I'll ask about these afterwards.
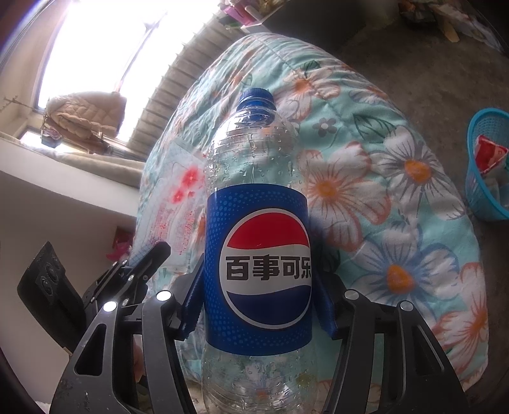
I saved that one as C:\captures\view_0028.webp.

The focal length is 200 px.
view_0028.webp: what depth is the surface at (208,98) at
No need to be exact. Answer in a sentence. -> Measured from the camera, the surface at (208,98) is 326 mm away.
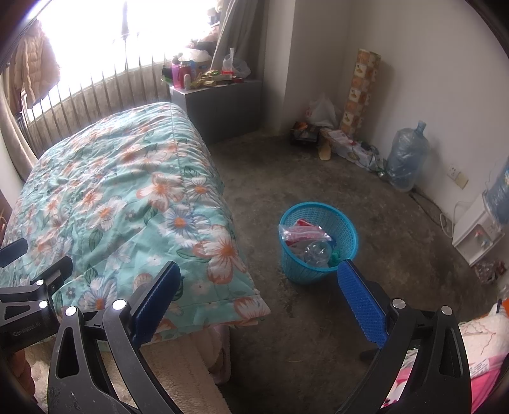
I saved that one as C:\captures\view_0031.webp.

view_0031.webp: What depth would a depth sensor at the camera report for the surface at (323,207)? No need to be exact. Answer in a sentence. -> From where the picture was taken, the surface at (323,207) is about 654 mm away.
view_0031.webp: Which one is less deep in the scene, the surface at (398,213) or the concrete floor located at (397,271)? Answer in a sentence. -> Out of the surface at (398,213) and the concrete floor located at (397,271), closest to the camera is the concrete floor located at (397,271).
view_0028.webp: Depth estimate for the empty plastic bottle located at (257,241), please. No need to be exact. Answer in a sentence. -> The range from the camera to the empty plastic bottle located at (257,241) is 89 mm.
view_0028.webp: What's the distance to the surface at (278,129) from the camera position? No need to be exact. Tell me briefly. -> The surface at (278,129) sits 121 mm from the camera.
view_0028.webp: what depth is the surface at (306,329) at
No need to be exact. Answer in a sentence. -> The range from the camera to the surface at (306,329) is 88 mm.
